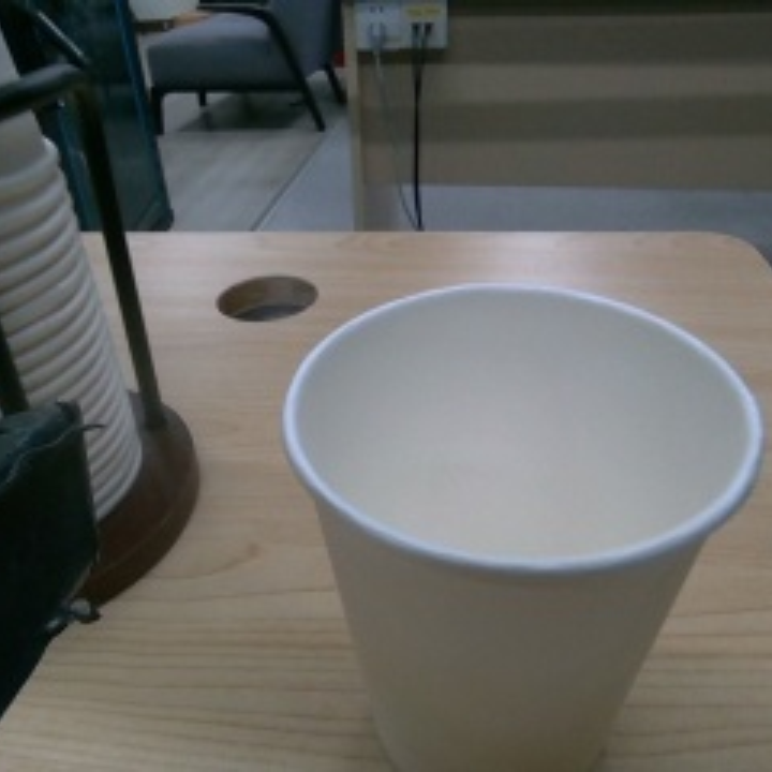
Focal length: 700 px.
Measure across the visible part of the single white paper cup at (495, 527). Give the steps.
Physical size ≈ 5.3 cm
Edge pixels: (323, 527), (715, 527)
Size in the image = 715 - 323 = 392 px
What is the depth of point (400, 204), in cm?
153.2
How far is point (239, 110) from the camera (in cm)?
349.9
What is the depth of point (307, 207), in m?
2.288
